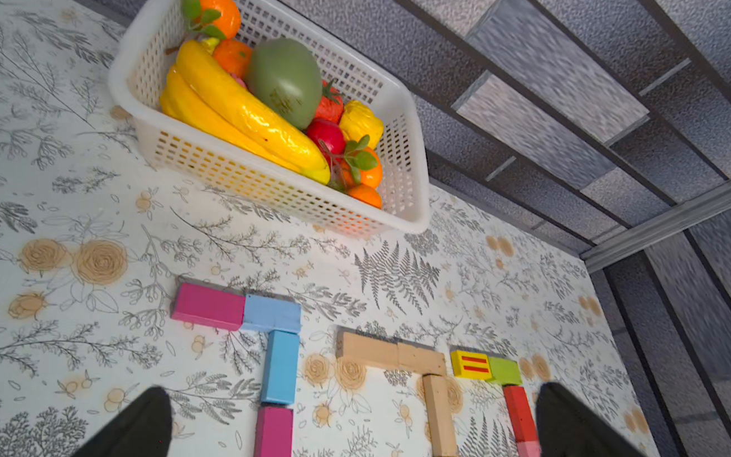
The camera sees point [438, 278] at a depth of 22.7 inches.
Relative to the camera, point [351, 163] sits at a depth of 18.6 inches.
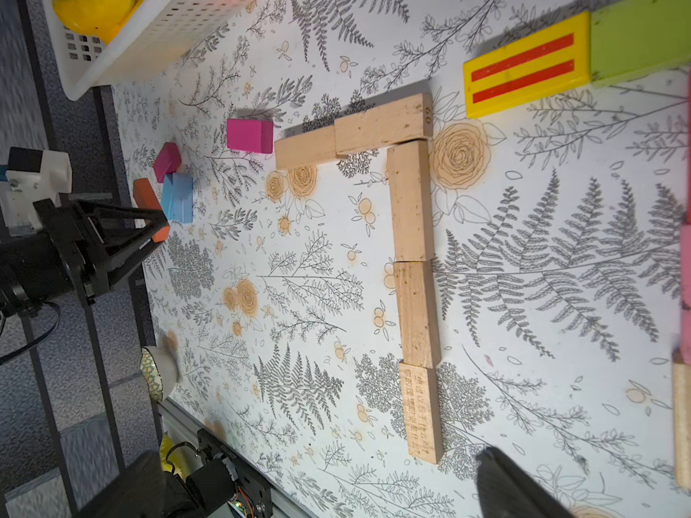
The camera sees point [61, 287] at a depth of 11.4 inches.
Relative to the camera, point [551, 37] sits at a depth of 7.1 inches.
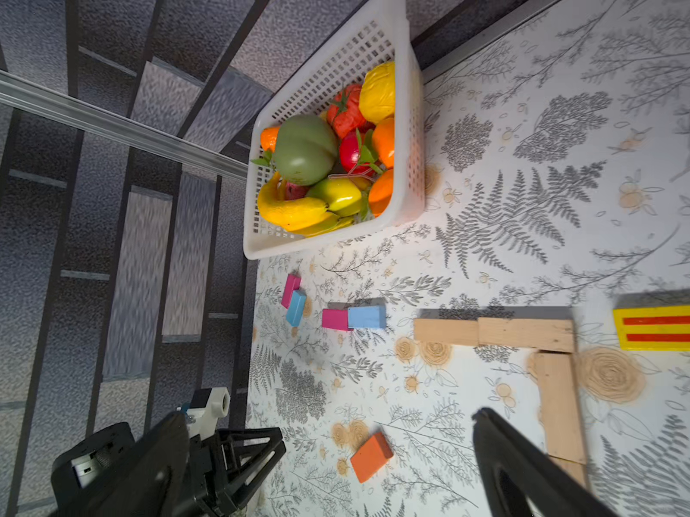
The camera sees point [141, 70] at a depth of 18.0 inches.
Relative to the camera, point [36, 188] sits at a depth of 19.0 inches.
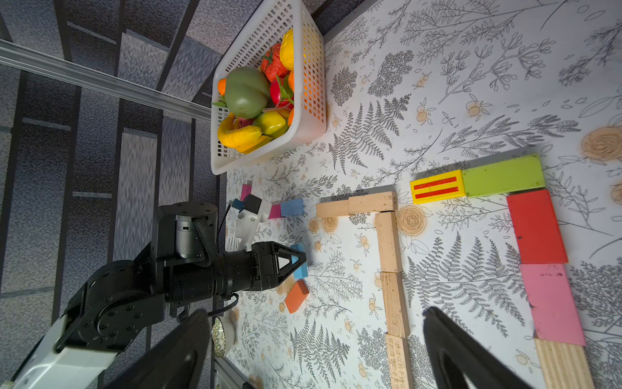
The camera sees point [331, 140] at a depth of 16.0 inches.
Relative to the camera, point [164, 189] sits at a depth of 26.6 inches.
